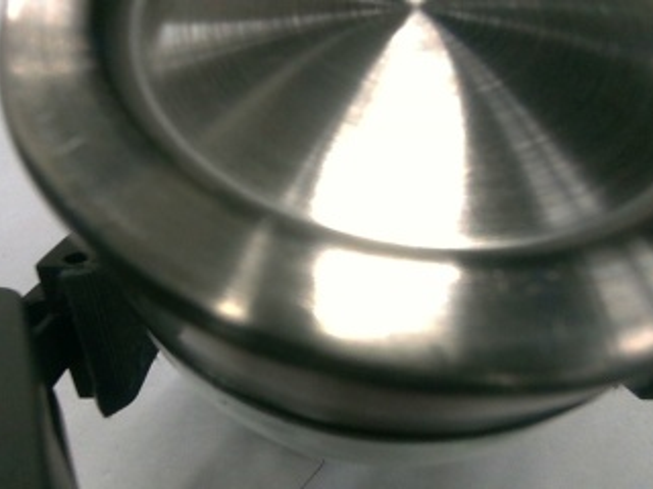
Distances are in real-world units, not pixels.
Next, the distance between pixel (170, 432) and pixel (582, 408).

Straight line: 0.113 m.

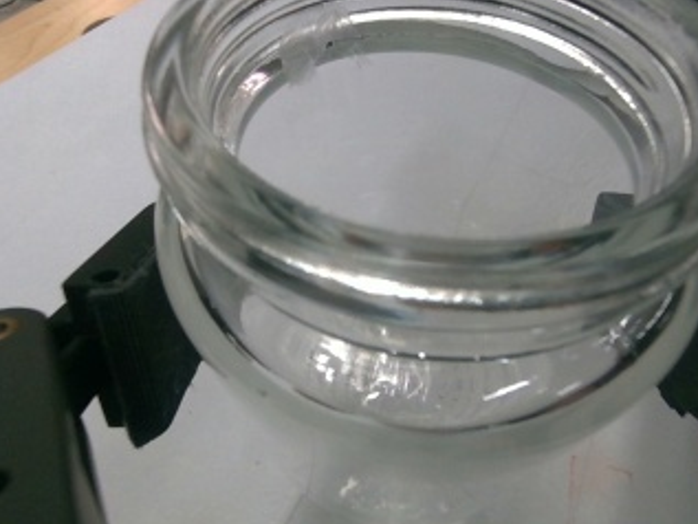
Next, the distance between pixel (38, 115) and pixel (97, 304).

Straight line: 0.287 m.

